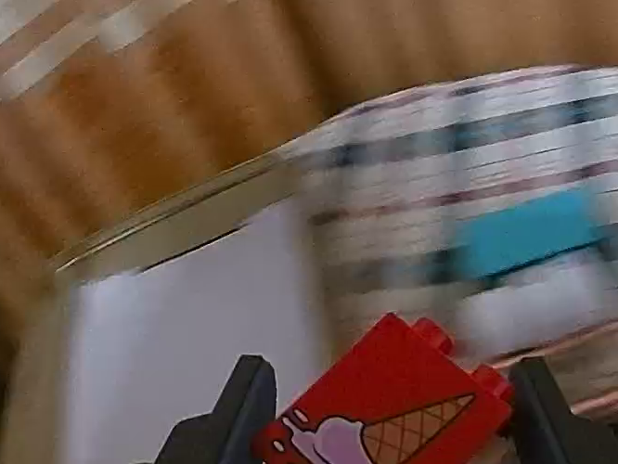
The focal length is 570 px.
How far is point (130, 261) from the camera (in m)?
0.38
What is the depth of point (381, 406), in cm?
10.0
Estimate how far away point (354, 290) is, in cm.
32.2
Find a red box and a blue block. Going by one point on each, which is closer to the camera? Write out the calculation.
Red box: pixel (393, 431), depth ≈ 9.9 cm
Blue block: pixel (502, 241), depth ≈ 26.7 cm
Comparison: 9.9 < 26.7
Answer: red box
